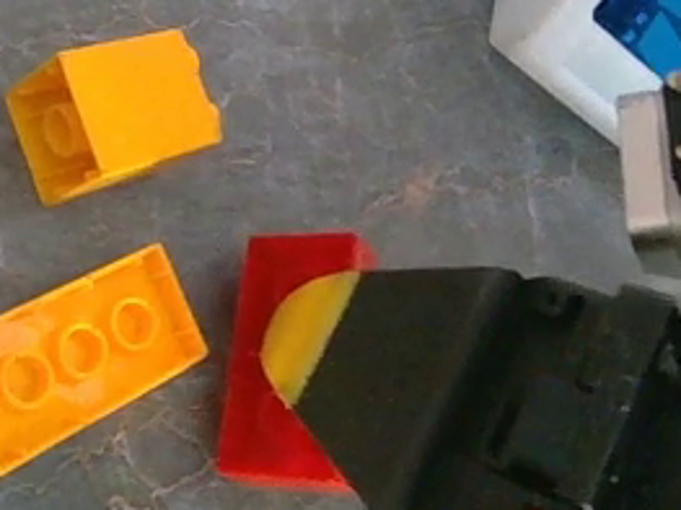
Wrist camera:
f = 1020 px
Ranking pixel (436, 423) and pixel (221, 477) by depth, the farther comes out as pixel (221, 477).
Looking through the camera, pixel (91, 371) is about 10 inches away.
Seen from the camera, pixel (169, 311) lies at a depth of 10 inches.
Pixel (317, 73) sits 13 inches from the camera.
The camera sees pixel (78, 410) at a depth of 10 inches.
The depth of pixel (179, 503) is 10 inches.
